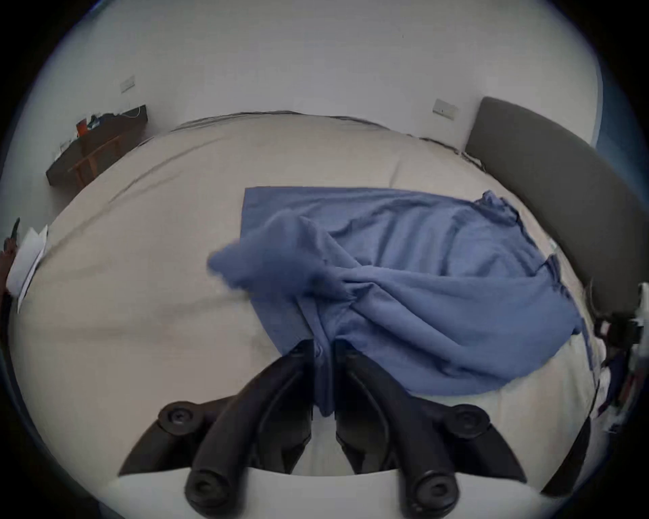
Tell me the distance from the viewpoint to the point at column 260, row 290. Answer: 0.147m
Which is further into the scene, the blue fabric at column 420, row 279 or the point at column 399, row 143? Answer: the point at column 399, row 143
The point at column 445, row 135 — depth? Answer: 0.943m
